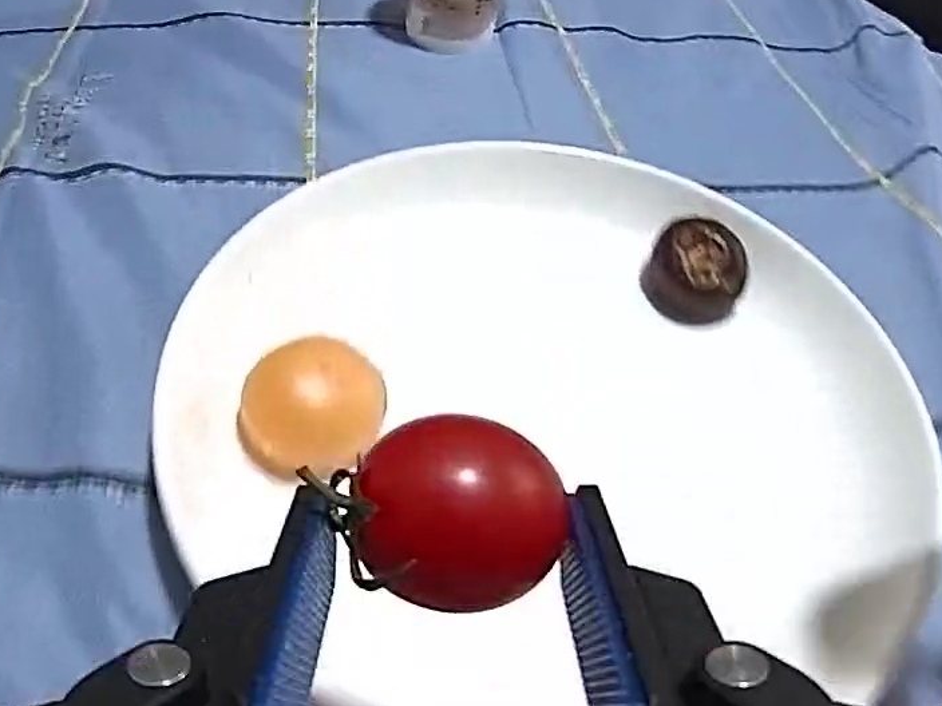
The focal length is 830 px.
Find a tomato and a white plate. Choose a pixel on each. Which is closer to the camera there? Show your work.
Tomato: at (452, 511), depth ~ 10.8 cm
White plate: at (764, 456), depth ~ 27.5 cm
Compare the depths: 10.8 < 27.5
Closer to the camera: tomato
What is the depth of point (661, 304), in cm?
31.9
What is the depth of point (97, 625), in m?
0.211
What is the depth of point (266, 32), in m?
0.468
